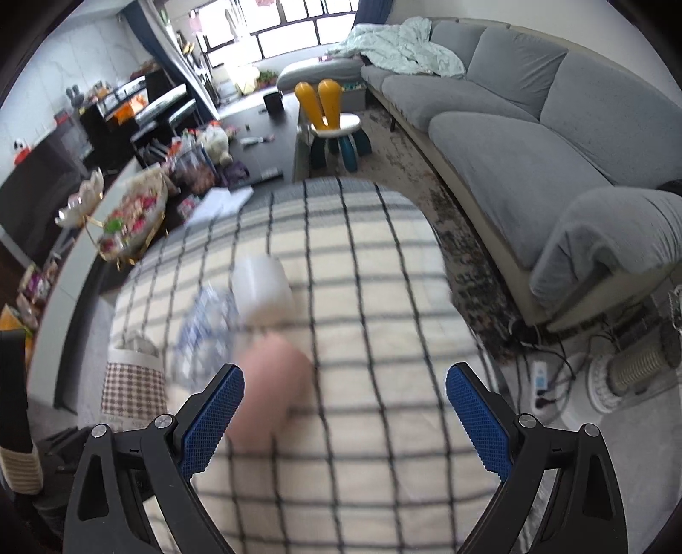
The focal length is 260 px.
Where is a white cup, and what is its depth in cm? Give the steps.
Position in the image: (261, 289)
Endpoints: (252, 256), (271, 325)
Apparent size = sqrt((271 - 252)**2 + (325 - 256)**2) = 72 px
True size ~ 8.4 cm
Depth = focal length * true size / apparent size = 260 * 8.4 / 72 = 30.3 cm
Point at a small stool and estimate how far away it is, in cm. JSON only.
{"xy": [351, 125], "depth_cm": 114.1}
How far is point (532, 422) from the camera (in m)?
0.06
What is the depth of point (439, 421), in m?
0.23
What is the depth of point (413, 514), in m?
0.18
